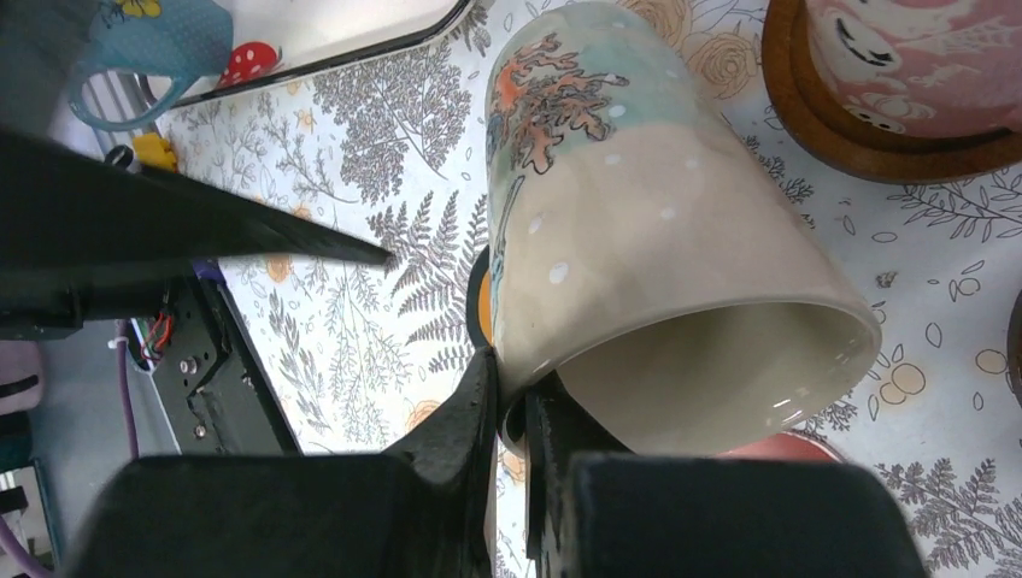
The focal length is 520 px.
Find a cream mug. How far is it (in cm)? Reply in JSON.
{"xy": [639, 240], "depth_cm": 10.6}
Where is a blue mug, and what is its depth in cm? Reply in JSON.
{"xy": [146, 48], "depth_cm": 33.8}
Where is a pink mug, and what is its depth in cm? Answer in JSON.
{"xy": [917, 59], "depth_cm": 11.5}
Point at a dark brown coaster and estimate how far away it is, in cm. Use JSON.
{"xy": [820, 133], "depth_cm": 19.1}
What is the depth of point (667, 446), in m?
0.16
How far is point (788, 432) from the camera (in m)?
0.21
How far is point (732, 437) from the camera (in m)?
0.15
